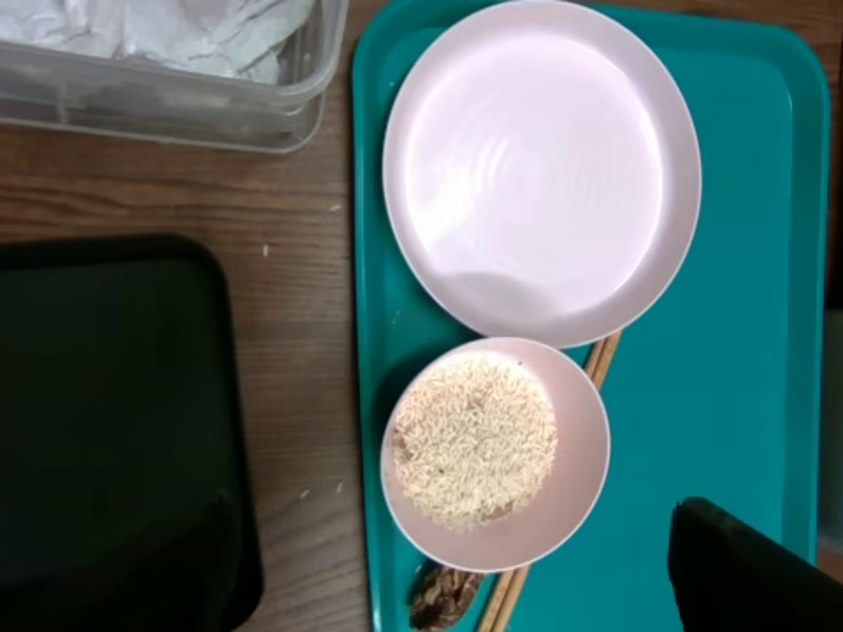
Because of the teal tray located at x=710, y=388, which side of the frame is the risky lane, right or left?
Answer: right
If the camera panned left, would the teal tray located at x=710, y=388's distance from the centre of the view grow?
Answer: yes
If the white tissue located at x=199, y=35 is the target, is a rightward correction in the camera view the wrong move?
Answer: yes
